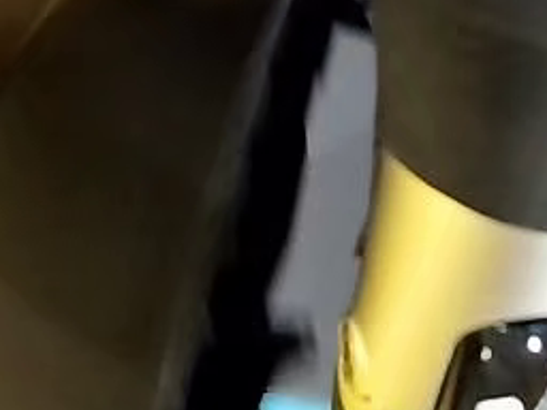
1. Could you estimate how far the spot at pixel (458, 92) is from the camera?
around 2.7 inches
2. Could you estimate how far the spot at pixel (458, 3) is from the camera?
around 2.4 inches
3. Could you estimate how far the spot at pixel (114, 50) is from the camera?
around 3.3 inches
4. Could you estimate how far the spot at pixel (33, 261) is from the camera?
around 3.1 inches
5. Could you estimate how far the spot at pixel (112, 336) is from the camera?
around 3.1 inches
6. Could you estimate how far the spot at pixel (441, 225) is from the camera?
around 3.2 inches
